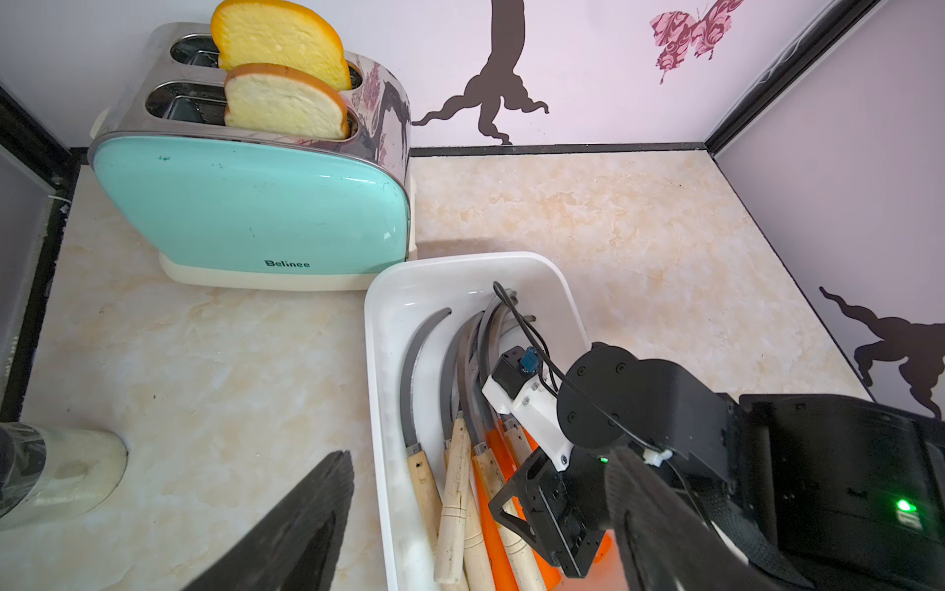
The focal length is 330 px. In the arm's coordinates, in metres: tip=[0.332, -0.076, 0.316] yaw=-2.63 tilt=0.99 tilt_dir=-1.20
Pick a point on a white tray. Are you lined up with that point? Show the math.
White tray: at (421, 286)
Spot straight below the gripper: (415, 476)
Offset right in the picture ≈ -0.011 m
Offset up in the picture ≈ 0.192 m
Picture right, in the arm's axes = (cos(yaw), sin(yaw)) = (cos(-2.63), sin(-2.63)) = (-0.872, -0.490)
Picture up, in the arm's axes = (-sin(yaw), cos(yaw)) = (0.490, -0.872)
Move = offset right × picture right + offset up × picture up = -0.011 × (-0.872, -0.490) + 0.192 × (0.490, -0.872) = (0.104, -0.162) m
Goal = tip + move = (0.332, -0.076) + (0.104, -0.162) = (0.436, -0.238) m
Length of the move = √(0.104² + (-0.162)²) = 0.193 m
Lined up (within 0.02 m)? 0.193 ≥ 0.02, so no
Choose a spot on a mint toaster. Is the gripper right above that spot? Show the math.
Mint toaster: at (257, 210)
Spot straight below the gripper: (415, 476)
Offset right in the picture ≈ -0.159 m
Offset up in the picture ≈ 0.185 m
Picture right, in the arm's axes = (cos(yaw), sin(yaw)) = (cos(-2.63), sin(-2.63)) = (-0.872, -0.490)
Picture up, in the arm's axes = (-sin(yaw), cos(yaw)) = (0.490, -0.872)
Move = offset right × picture right + offset up × picture up = -0.159 × (-0.872, -0.490) + 0.185 × (0.490, -0.872) = (0.229, -0.083) m
Goal = tip + move = (0.332, -0.076) + (0.229, -0.083) = (0.561, -0.159) m
Length of the move = √(0.229² + (-0.083)²) = 0.244 m
Lined up (within 0.02 m)? 0.244 ≥ 0.02, so no
